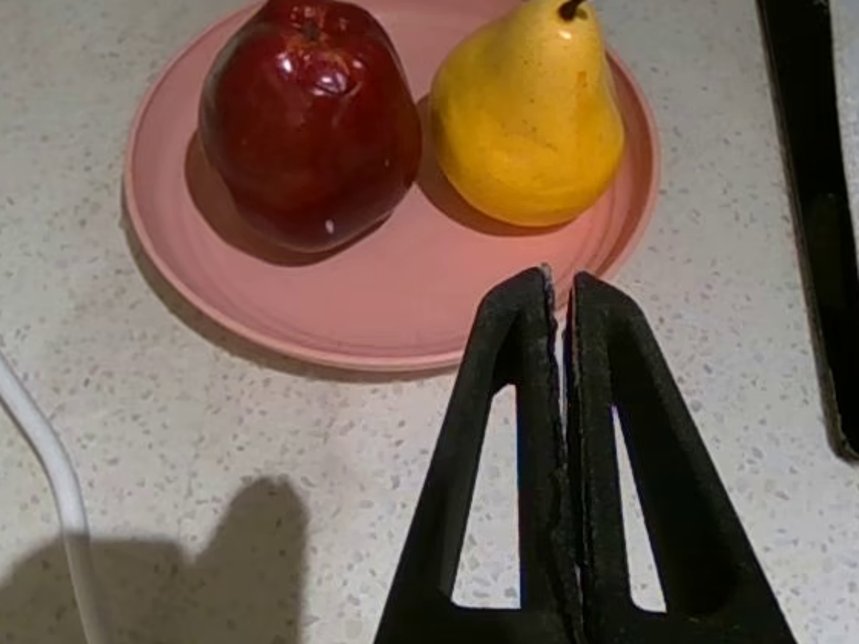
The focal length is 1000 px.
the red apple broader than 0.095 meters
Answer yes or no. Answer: no
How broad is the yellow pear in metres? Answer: 0.063 meters
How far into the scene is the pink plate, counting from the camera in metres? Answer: 0.361 meters
